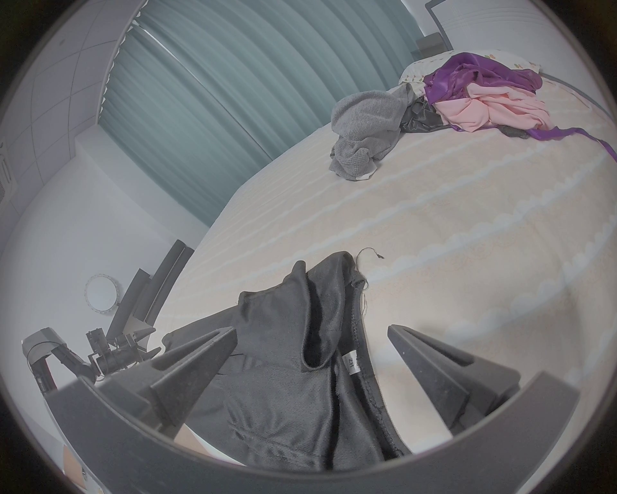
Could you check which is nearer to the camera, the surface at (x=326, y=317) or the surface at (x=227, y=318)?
The surface at (x=326, y=317).
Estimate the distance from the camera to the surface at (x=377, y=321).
5.3 inches.
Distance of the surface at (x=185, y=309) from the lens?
18.9 inches.
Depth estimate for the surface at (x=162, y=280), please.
66.5 inches.
